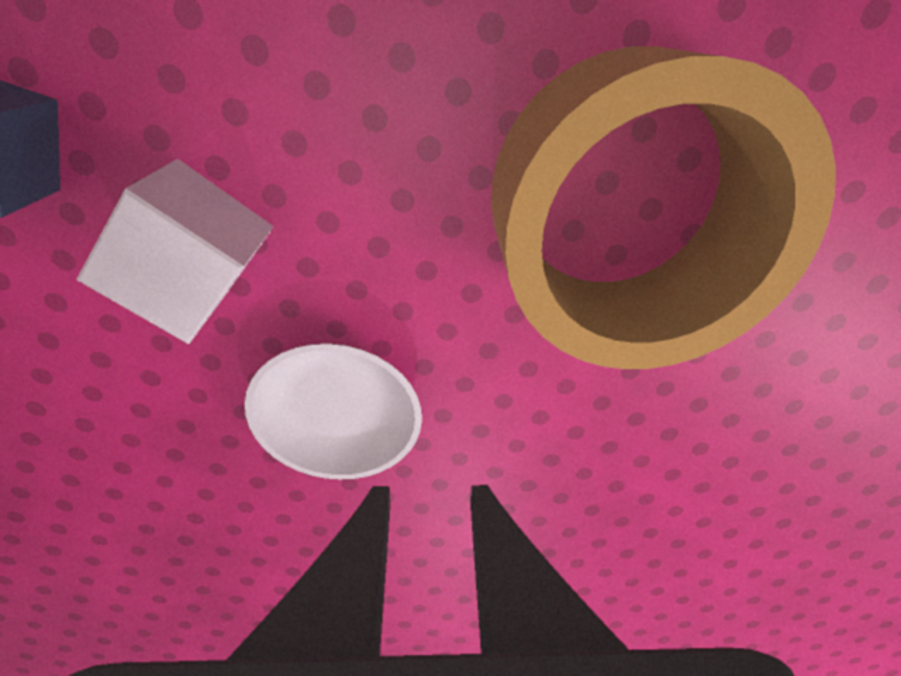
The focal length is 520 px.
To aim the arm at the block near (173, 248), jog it three inches left and two inches up.
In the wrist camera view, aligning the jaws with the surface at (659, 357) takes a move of three inches right and one inch up.
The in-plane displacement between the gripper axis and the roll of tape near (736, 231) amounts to four inches right and two inches up.
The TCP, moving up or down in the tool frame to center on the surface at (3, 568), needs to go six inches down.
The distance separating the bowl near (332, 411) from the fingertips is four inches.
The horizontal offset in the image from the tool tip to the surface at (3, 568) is ten inches left.
